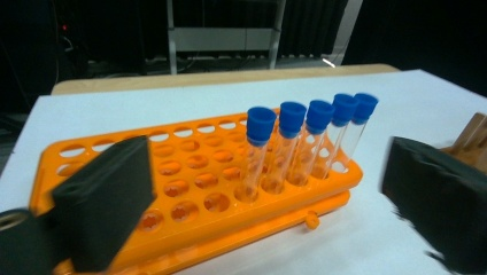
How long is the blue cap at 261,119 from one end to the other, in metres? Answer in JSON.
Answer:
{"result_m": 0.023}
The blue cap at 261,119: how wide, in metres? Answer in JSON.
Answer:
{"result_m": 0.015}
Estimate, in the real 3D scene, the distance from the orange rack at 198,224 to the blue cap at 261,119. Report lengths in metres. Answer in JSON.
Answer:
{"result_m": 0.077}
